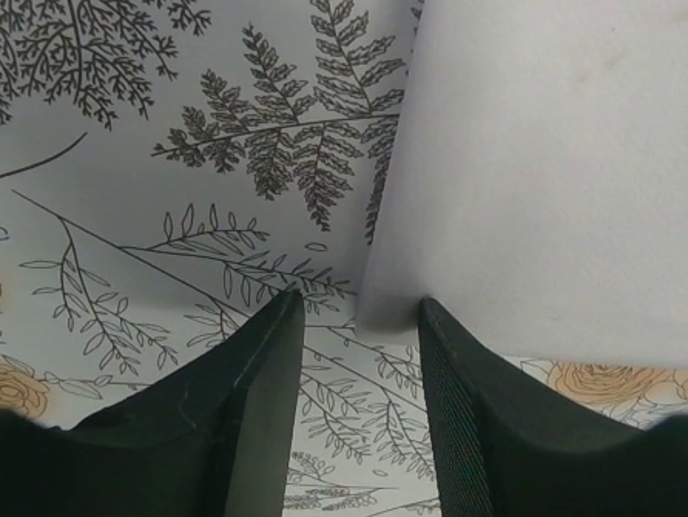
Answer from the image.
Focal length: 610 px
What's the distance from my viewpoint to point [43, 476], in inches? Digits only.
1.6

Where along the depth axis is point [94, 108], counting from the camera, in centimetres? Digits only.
11.6

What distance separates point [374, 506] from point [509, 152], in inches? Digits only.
5.8

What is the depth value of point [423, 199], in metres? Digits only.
0.132

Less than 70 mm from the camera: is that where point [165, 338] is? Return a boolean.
False

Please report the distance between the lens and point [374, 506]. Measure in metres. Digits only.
0.218

